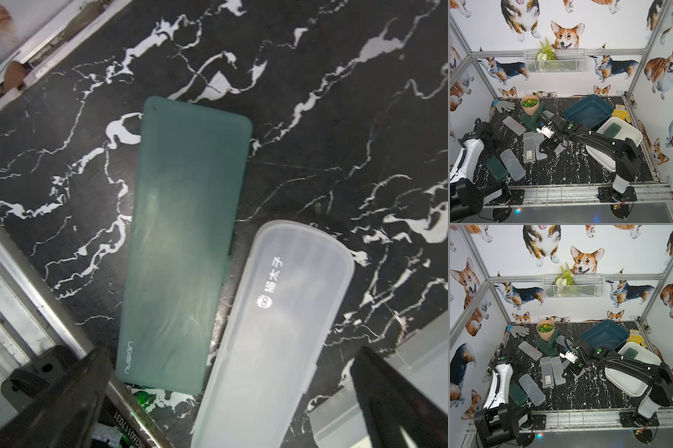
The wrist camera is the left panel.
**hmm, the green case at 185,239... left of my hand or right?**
To reach the green case at 185,239, the hand has to go left.

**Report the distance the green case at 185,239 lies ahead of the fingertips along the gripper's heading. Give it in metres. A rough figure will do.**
In the pointing direction, the distance still to close between the jaws and the green case at 185,239 is 0.08 metres.

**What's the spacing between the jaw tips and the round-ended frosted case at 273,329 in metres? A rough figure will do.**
From the end effector fingertips to the round-ended frosted case at 273,329 it is 0.10 metres.

